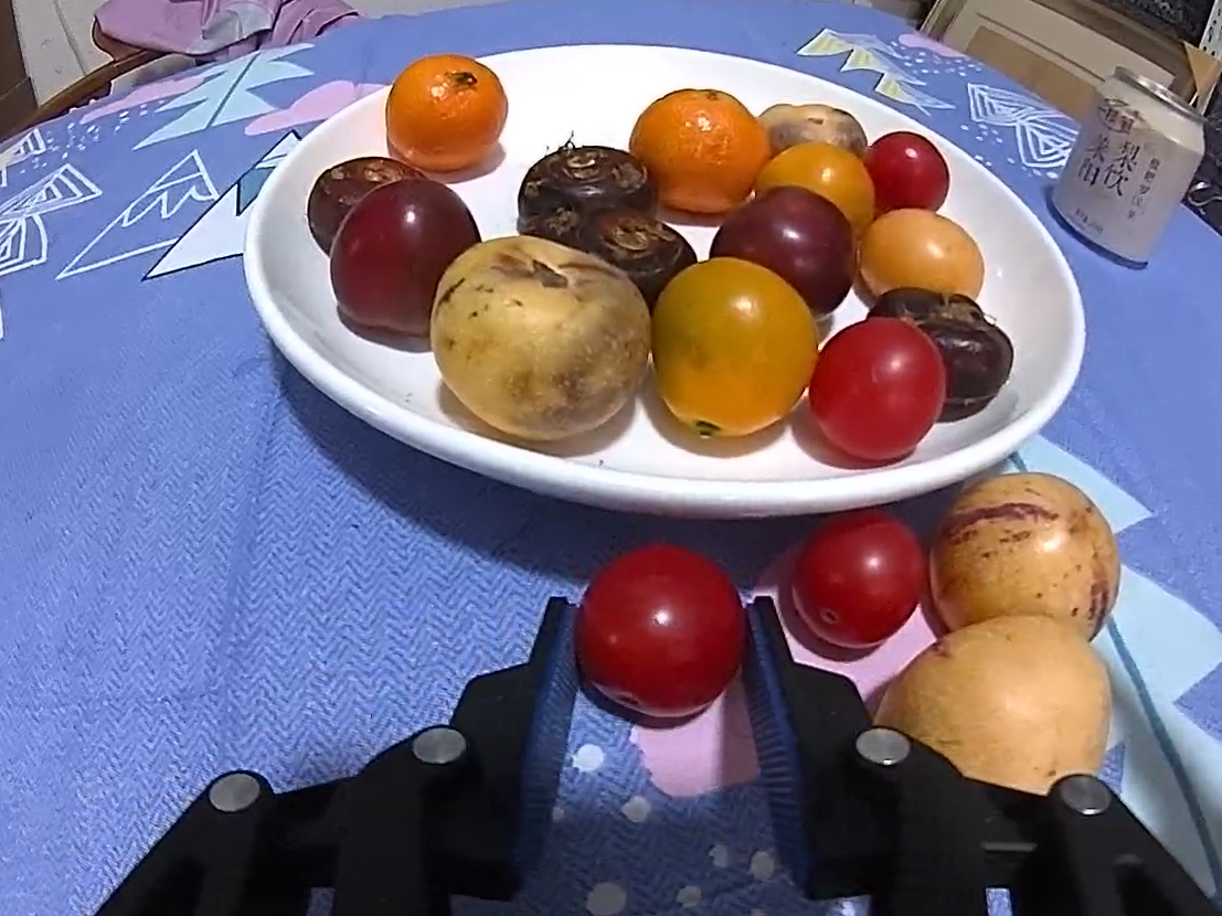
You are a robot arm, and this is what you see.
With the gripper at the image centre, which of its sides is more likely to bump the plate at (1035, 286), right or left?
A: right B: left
A
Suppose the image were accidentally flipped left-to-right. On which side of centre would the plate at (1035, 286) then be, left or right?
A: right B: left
B
